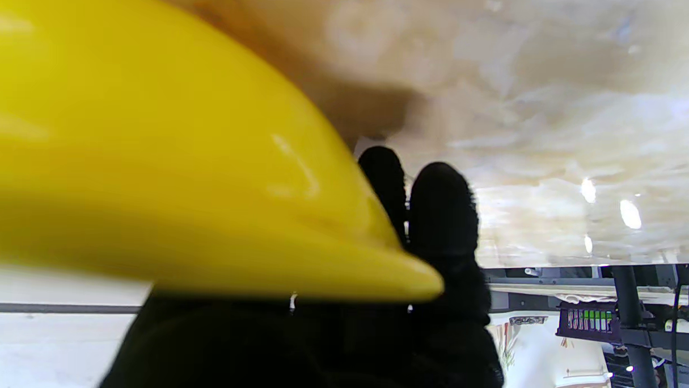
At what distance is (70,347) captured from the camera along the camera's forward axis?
0.28m

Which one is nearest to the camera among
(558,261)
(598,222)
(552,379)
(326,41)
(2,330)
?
(326,41)

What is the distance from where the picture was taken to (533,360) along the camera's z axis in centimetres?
238.9

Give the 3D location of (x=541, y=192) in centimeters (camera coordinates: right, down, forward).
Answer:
(8.9, -0.1, 14.8)

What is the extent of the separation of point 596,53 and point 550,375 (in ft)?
10.45

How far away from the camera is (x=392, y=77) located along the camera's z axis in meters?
0.07

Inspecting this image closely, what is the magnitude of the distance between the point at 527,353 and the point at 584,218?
2753 millimetres

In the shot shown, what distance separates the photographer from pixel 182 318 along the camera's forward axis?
0.172 feet

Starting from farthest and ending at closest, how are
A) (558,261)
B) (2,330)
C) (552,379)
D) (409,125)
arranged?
1. (552,379)
2. (558,261)
3. (2,330)
4. (409,125)

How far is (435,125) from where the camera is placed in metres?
0.09

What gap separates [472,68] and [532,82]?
16 millimetres

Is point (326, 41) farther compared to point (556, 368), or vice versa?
point (556, 368)

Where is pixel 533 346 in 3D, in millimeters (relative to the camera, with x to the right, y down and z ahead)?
(1425, 1153, 2409)

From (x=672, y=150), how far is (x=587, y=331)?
2.44 metres

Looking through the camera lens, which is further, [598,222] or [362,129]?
[598,222]

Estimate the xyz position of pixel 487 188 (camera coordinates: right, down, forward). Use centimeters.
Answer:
(6.3, -0.2, 14.4)

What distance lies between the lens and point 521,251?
1.053 ft

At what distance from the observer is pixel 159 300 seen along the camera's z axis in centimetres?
5.8

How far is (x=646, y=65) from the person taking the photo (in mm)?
68

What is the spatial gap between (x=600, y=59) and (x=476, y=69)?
0.02 meters

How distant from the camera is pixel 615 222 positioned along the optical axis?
0.640ft

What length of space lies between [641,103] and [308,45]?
82 millimetres

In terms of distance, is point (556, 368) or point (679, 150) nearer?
point (679, 150)
